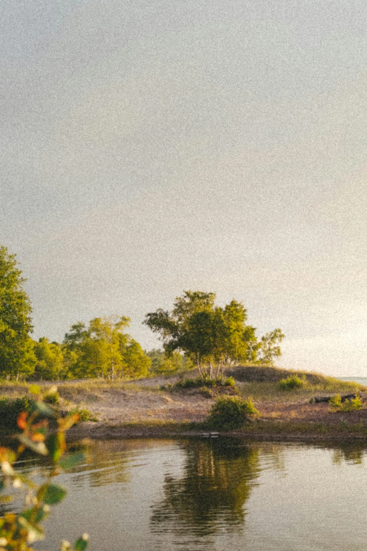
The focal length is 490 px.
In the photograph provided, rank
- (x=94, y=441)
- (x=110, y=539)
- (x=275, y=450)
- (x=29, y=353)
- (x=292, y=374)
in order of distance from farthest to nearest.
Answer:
(x=292, y=374) → (x=29, y=353) → (x=94, y=441) → (x=275, y=450) → (x=110, y=539)

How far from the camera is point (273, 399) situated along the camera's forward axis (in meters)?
36.2

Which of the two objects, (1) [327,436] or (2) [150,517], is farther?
(1) [327,436]

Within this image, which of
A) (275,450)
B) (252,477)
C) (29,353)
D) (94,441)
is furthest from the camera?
(29,353)

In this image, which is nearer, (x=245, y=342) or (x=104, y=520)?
(x=104, y=520)

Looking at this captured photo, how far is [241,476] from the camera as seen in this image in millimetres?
14090

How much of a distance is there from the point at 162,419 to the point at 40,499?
2752 cm

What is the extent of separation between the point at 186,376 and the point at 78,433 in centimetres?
2696

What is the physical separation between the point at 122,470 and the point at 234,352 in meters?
31.0

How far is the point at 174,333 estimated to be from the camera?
46584mm

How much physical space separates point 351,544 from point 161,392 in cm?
3297

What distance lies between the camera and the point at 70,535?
922 cm

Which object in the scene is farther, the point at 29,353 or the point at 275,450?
the point at 29,353

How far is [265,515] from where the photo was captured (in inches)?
394

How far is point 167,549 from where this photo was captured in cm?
822

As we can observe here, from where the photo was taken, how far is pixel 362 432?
830 inches

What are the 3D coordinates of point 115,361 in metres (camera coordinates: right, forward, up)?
(-9.85, 71.63, -12.69)

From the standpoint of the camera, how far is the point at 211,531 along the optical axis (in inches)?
357

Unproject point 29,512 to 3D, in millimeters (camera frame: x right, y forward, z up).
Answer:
(-398, 1246, -613)

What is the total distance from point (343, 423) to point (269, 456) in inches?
249

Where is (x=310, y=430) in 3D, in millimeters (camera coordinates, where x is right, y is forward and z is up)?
(5987, 22354, -7338)

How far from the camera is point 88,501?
12.0 metres

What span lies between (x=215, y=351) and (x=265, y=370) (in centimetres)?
959
